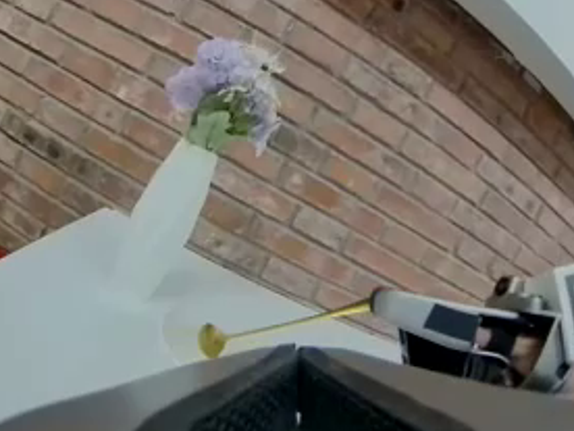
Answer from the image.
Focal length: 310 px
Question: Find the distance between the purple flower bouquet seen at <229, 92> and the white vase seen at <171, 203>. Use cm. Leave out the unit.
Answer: 14.4

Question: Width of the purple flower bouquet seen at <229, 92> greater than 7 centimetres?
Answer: yes

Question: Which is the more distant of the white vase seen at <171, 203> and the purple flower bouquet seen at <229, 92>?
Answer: white vase

